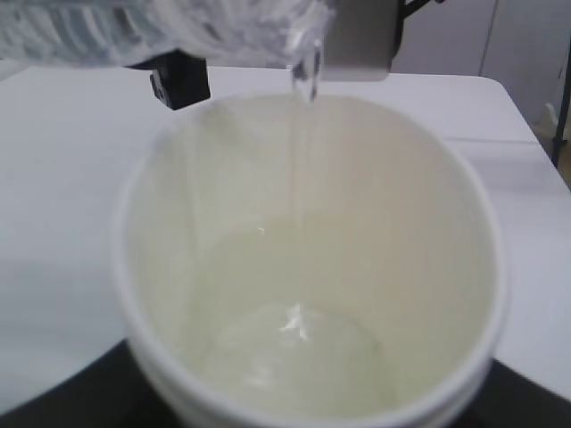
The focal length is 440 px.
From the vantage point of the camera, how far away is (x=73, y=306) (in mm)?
238

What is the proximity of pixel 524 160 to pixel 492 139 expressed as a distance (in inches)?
1.51

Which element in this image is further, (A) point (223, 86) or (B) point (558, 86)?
(B) point (558, 86)

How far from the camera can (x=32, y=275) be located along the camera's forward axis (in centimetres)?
25.9

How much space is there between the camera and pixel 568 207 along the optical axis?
30.7 cm

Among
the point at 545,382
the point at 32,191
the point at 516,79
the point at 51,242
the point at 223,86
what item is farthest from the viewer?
the point at 516,79

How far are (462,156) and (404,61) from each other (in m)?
1.200

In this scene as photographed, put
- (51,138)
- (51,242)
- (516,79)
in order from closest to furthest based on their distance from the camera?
(51,242), (51,138), (516,79)

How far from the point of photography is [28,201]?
1.059ft

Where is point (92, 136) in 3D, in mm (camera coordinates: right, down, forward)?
(-179, -58, 410)

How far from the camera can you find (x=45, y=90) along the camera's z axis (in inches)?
20.20

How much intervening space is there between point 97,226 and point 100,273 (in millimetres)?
49

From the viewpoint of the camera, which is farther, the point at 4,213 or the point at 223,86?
the point at 223,86

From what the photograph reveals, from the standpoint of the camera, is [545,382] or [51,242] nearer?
[545,382]

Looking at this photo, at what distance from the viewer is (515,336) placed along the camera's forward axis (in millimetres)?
218

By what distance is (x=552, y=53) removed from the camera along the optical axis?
1.397 m

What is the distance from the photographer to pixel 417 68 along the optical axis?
145.4 cm

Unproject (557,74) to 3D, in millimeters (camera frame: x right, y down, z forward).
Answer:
(885, -408, 1443)

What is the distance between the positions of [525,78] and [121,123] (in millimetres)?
1437

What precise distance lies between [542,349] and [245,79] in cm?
42.9

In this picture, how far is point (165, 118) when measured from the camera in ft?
1.455

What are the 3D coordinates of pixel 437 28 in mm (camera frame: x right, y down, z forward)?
(471, -532, 1371)

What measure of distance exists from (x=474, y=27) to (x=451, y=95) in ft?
3.442
